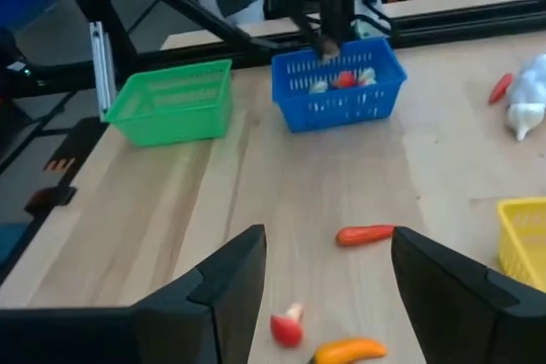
Query: From the camera's view, does the gripper sit left or right of the orange pepper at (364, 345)?
Result: Left.
Query: Going sideways, which direction moves the gripper away from the red-capped mushroom: right or left?
Result: Right.
Query: Would the fingertips stop short of the orange pepper with the gripper advancing 10 centimeters? Reply YES or NO.
Result: NO.
Query: Would the fingertips move past the red-capped mushroom with the gripper advancing 6 centimeters? Reply YES or NO.
Result: NO.
